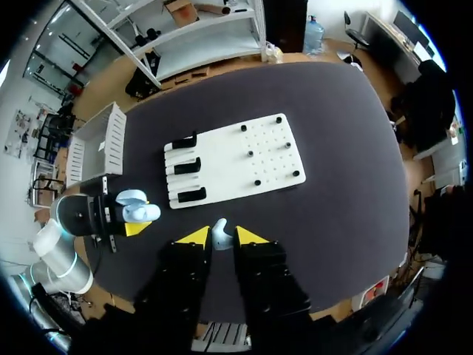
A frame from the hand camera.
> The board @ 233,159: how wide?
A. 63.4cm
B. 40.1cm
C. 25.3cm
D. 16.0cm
D. 16.0cm
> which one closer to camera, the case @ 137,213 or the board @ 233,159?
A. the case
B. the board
A. the case
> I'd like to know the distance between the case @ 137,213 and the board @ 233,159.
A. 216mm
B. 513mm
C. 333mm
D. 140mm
A. 216mm
